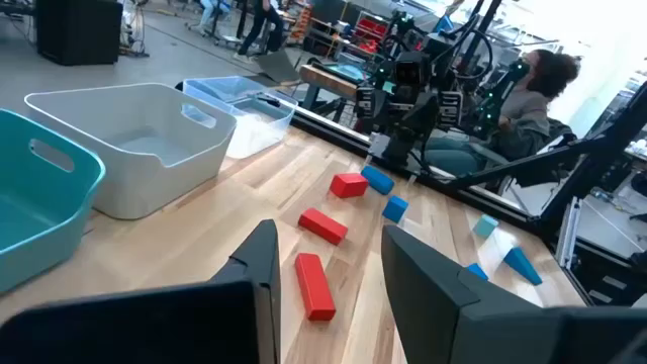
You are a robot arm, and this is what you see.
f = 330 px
Query: How broad is the red block at column 313, row 283? Give it in millimeters. Digits only.
Result: 26
Query: So how far away from us is the red block at column 313, row 283 in this picture? Give it in millimeters. Digits only.
Result: 322
Query: Next: the teal bin or the light teal block at column 486, row 225, which is closer to the camera?
Result: teal bin
Query: Please give distance of the red block at column 313, row 283 from the light teal block at column 486, row 225. Give it in millimeters. Digits only.
Result: 421
